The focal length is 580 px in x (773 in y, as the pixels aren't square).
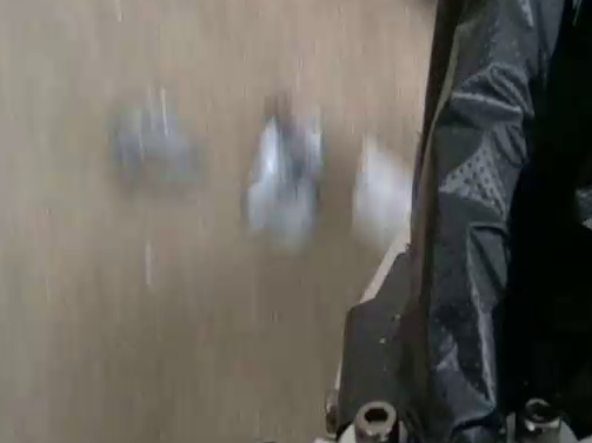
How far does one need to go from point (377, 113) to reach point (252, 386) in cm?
20.7

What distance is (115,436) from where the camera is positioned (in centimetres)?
33.9

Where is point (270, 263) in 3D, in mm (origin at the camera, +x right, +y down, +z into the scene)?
(-16, 23, 406)

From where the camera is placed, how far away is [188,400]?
0.36m

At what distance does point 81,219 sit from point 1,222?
41mm

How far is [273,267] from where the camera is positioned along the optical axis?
1.331ft

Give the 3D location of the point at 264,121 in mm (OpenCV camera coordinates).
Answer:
(-22, -55, 436)

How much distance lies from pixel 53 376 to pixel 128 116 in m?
0.13

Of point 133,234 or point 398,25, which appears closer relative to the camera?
point 133,234

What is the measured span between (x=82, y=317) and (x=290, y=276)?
0.13 metres

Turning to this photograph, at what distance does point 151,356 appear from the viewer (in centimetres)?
35.8

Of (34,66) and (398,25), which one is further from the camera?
(398,25)

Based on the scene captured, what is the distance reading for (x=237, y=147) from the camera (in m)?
0.42

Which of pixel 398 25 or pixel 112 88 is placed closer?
pixel 112 88

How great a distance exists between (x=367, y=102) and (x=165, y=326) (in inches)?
8.67

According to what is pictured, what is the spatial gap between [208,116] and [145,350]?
133mm

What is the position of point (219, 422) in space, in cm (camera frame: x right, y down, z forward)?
(-4.6, 9.4, 36.3)

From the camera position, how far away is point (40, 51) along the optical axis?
386 millimetres

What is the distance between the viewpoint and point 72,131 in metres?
0.38

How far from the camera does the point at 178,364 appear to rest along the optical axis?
0.36 metres

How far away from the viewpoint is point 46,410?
33.0 cm
